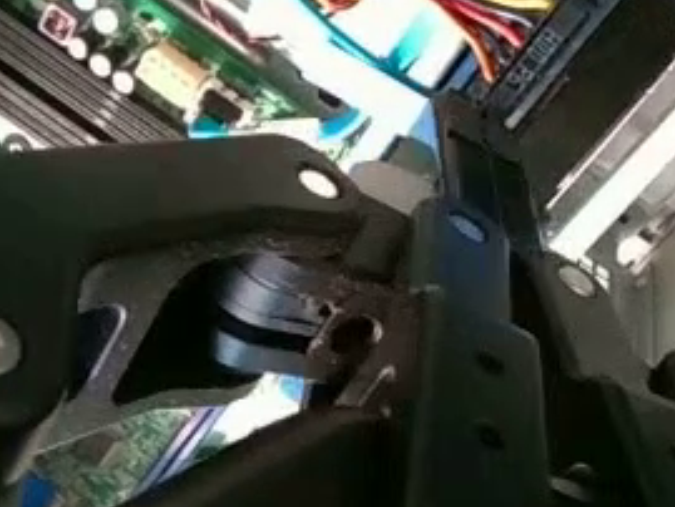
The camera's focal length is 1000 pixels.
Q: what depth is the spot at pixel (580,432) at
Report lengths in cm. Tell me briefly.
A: Its depth is about 10.2 cm.
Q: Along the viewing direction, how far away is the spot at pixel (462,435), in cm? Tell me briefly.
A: Looks like 8.4 cm.
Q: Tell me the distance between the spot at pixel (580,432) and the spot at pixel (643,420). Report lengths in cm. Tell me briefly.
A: About 0.8 cm.
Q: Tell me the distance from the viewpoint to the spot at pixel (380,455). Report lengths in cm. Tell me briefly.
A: Depth: 8.8 cm.
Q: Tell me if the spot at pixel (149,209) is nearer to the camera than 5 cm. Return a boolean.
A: False
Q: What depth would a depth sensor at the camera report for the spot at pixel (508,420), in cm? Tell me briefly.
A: Roughly 8.9 cm.
